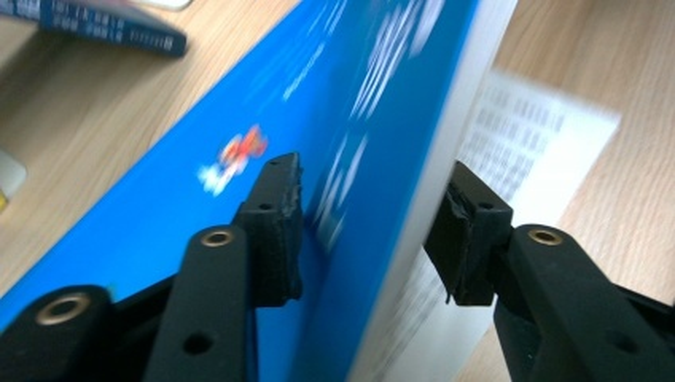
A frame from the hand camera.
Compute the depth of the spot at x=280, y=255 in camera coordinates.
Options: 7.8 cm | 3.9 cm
7.8 cm
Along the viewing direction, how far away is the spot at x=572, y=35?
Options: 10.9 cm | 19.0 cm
19.0 cm
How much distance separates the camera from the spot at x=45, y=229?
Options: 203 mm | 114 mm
203 mm
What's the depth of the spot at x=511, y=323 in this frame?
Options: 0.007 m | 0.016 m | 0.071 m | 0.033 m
0.071 m
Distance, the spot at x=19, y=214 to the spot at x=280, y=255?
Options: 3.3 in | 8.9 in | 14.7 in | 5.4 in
8.9 in
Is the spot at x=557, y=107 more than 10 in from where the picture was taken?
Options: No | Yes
No
